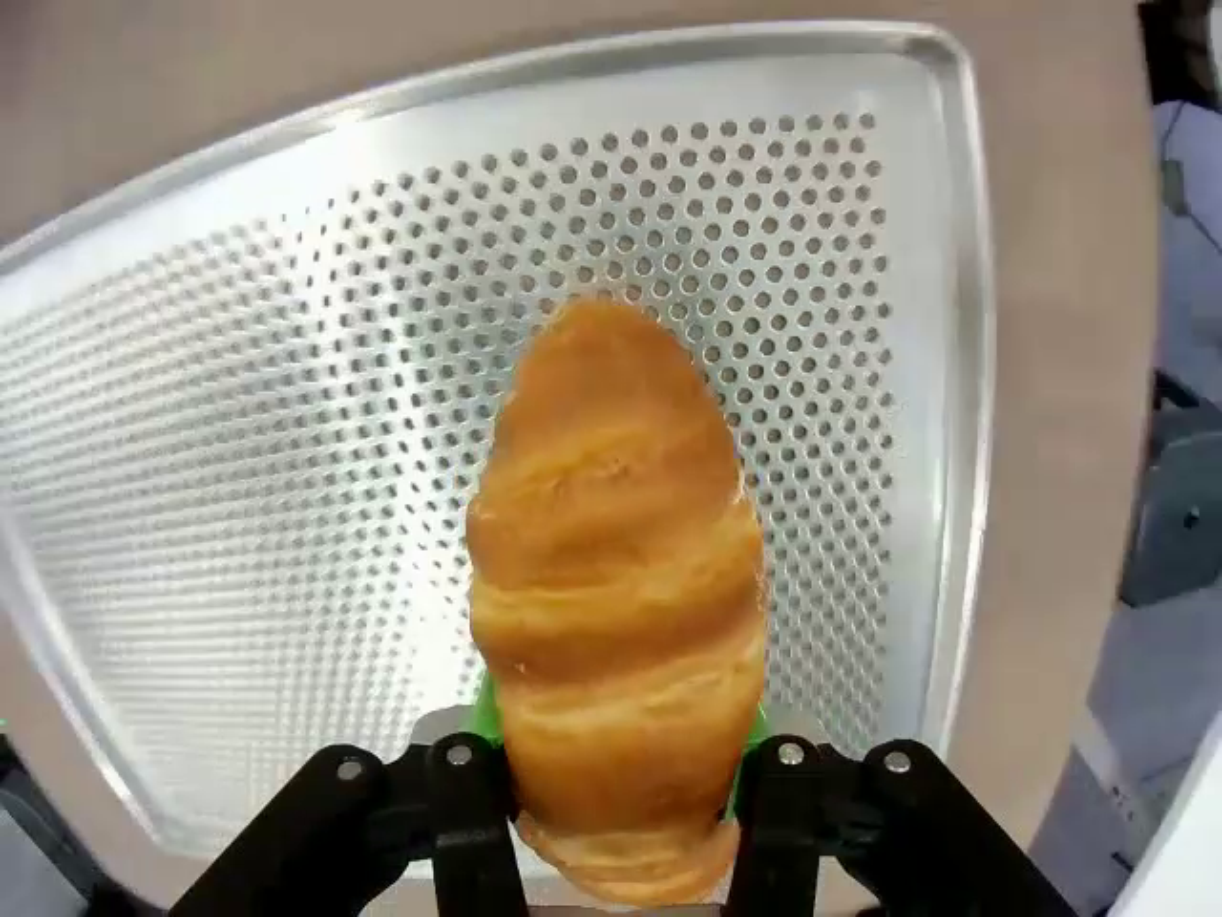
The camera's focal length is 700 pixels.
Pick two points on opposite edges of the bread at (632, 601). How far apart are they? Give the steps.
Real size ≈ 4.5 cm
Edge pixels: (473, 611), (763, 594)
Size in pixels = sqrt((763 - 473)^2 + (611 - 594)^2) = 290 px
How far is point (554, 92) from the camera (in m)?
0.168
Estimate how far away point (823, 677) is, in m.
0.247
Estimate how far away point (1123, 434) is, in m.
0.208
